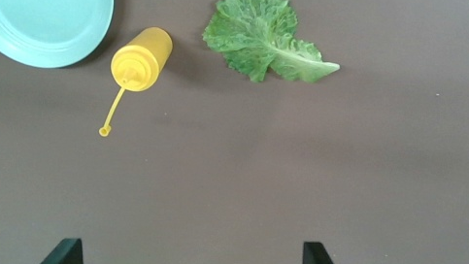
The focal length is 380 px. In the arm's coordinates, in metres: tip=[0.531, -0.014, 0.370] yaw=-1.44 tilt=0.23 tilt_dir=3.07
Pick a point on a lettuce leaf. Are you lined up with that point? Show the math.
Lettuce leaf: pixel (251, 28)
Going straight down, the gripper lands at: (222, 66)
Offset right in the image ≈ 0.038 m
Offset up in the image ≈ 0.053 m
Image right, in the arm's axes = (cos(yaw), sin(yaw)) = (cos(-1.44), sin(-1.44)) = (0.130, -0.991)
Image up, in the arm's axes = (-sin(yaw), cos(yaw)) = (0.991, 0.130)
Move = offset right × image right + offset up × image up = 0.038 × (0.130, -0.991) + 0.053 × (0.991, 0.130) = (0.057, -0.031) m
Goal = tip + move = (0.531, -0.014) + (0.057, -0.031) = (0.588, -0.045) m
Length of the move = √(0.057² + (-0.031)²) = 0.065 m
Lined up (within 0.02 m)? 0.065 ≥ 0.02, so no
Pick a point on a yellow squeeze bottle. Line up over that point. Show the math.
Yellow squeeze bottle: pixel (137, 63)
Going straight down, the gripper lands at: (222, 66)
Offset right in the image ≈ -0.078 m
Offset up in the image ≈ 0.036 m
Image right, in the arm's axes = (cos(yaw), sin(yaw)) = (cos(-1.44), sin(-1.44)) = (0.130, -0.991)
Image up, in the arm's axes = (-sin(yaw), cos(yaw)) = (0.991, 0.130)
Move = offset right × image right + offset up × image up = -0.078 × (0.130, -0.991) + 0.036 × (0.991, 0.130) = (0.026, 0.082) m
Goal = tip + move = (0.531, -0.014) + (0.026, 0.082) = (0.557, 0.068) m
Length of the move = √(0.026² + 0.082²) = 0.086 m
Already lined up (within 0.02 m)? 0.086 ≥ 0.02, so no
